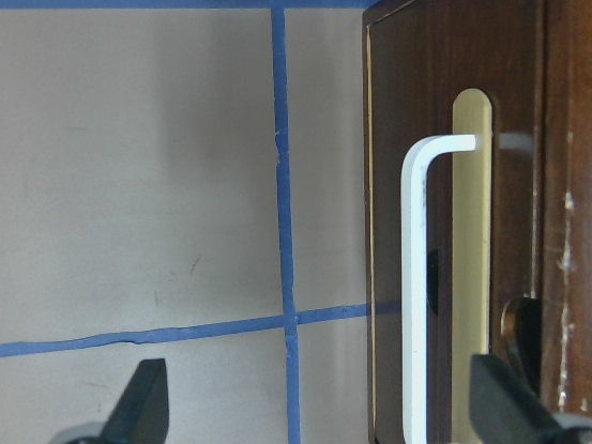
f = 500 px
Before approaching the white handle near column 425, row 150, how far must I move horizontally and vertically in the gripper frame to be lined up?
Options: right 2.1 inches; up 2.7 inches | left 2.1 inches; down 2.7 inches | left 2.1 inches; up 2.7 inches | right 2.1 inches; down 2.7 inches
right 2.1 inches; up 2.7 inches

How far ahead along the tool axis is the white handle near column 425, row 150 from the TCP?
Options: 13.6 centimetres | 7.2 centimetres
7.2 centimetres

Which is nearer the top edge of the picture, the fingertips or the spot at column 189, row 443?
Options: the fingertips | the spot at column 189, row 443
the fingertips

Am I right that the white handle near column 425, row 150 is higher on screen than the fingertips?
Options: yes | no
yes

